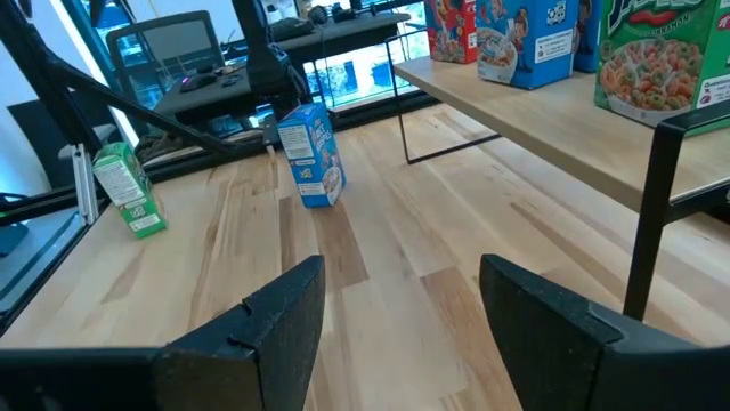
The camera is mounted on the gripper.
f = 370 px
**How far forward must the end effector still travel before its fingertips draw level with the blue cereal box located at x=305, y=127? Use millimeters.**
355

**What is the lateral distance, with direction, from the gripper tips to the blue cereal box located at x=305, y=127? Use millimeters. Use signs: + is right.**
-93

